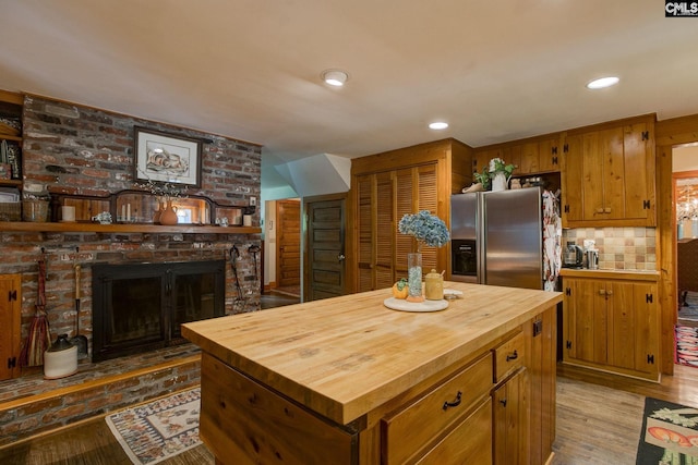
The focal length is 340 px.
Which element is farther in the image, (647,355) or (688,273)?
(688,273)

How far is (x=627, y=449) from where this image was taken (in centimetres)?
203

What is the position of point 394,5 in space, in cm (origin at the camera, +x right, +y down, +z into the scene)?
(21, -105, 158)

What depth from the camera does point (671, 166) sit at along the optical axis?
3.11 meters

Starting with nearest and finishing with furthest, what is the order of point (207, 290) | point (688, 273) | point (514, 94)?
point (514, 94), point (207, 290), point (688, 273)

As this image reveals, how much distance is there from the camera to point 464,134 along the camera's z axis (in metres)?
3.59

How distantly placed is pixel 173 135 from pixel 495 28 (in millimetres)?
2930

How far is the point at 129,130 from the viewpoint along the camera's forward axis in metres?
3.09

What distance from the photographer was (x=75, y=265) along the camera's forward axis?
9.16 ft

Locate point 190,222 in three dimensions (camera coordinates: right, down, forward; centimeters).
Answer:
(-161, -10, 345)

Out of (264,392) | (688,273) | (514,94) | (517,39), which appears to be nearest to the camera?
(264,392)

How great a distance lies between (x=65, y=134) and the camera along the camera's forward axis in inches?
109

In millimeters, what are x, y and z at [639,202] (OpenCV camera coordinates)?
(2589, -272, 3029)

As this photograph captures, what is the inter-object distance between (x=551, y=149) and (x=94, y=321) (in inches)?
180

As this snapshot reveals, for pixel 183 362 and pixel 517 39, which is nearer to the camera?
pixel 517 39

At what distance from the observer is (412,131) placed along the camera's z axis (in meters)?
3.52

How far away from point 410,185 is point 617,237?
7.06 feet

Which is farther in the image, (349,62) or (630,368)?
(630,368)

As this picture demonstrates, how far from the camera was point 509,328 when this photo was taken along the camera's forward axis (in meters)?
1.34

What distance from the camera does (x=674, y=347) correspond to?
3.53 meters

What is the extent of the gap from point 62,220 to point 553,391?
11.9 ft

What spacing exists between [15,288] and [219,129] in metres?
2.08

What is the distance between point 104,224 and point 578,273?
423 centimetres
